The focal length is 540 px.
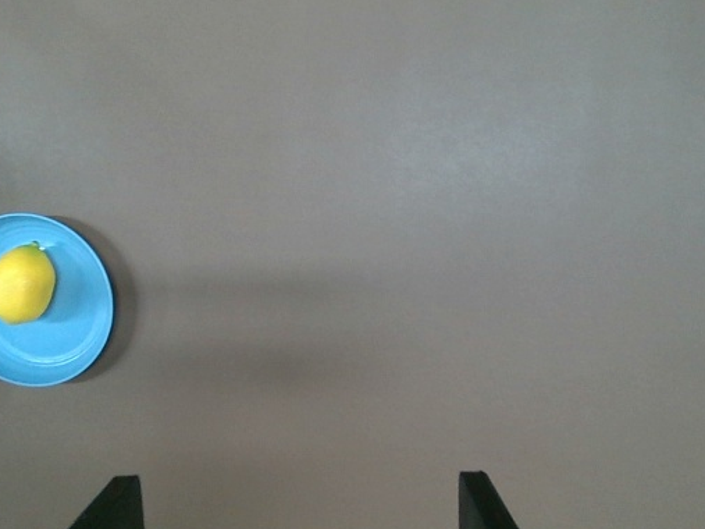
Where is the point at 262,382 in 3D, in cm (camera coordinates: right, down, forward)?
(-10.4, 13.6, 61.4)

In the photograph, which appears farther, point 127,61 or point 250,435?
point 250,435

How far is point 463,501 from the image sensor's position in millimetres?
141

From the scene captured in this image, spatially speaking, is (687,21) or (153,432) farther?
(153,432)

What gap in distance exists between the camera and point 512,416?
1.990 ft

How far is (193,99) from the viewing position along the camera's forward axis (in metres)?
0.58

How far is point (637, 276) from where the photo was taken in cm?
58.2

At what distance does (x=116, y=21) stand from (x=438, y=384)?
1.732ft

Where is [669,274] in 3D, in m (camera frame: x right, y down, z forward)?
(0.339, 0.011, 0.581)

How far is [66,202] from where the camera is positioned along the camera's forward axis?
0.60 metres

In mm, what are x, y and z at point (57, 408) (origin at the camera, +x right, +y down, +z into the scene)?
(-355, 173, 629)

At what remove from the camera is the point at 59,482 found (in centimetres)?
64.1

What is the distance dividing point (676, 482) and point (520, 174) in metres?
0.39

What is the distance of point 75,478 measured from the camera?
639 mm

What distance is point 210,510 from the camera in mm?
636

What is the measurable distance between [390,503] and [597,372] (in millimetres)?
280

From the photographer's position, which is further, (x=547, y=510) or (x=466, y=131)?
(x=547, y=510)

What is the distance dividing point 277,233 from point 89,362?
0.26 m

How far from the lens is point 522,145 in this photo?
571mm

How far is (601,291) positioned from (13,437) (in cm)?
71.1

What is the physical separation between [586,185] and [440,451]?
0.33 metres
